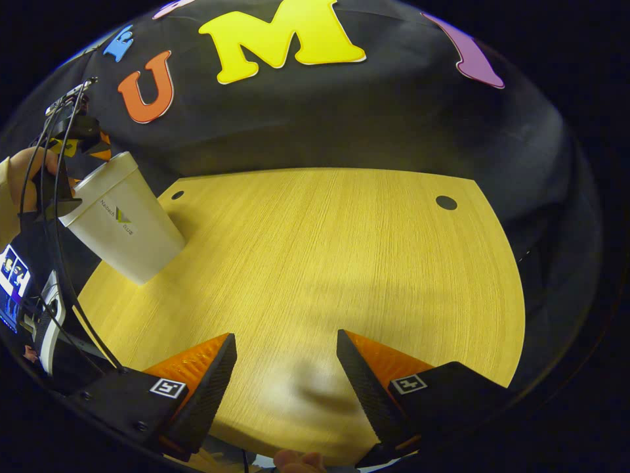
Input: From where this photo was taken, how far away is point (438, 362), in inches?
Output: about 8.3 inches
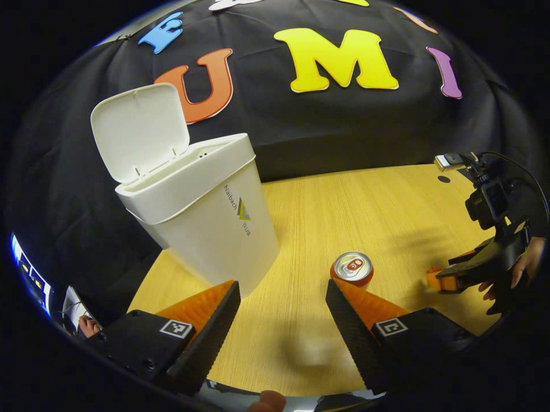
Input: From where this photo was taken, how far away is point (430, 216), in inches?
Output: about 13.6 inches
